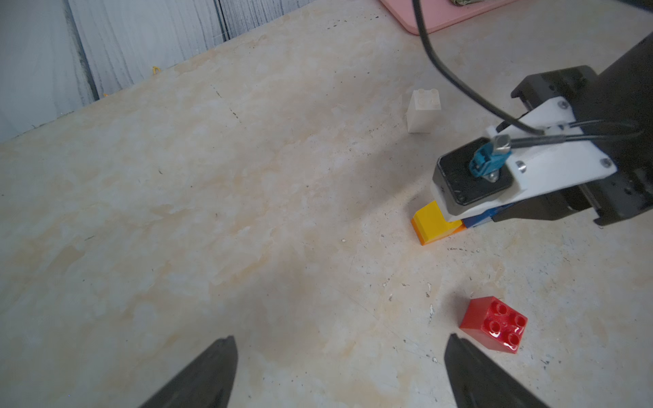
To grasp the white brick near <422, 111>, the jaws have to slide right.
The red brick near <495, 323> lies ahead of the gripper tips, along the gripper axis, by seven centimetres.
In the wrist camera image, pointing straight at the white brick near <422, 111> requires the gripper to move up.
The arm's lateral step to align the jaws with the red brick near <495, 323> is fourteen centimetres right.
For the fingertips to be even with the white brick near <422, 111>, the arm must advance twenty-four centimetres.
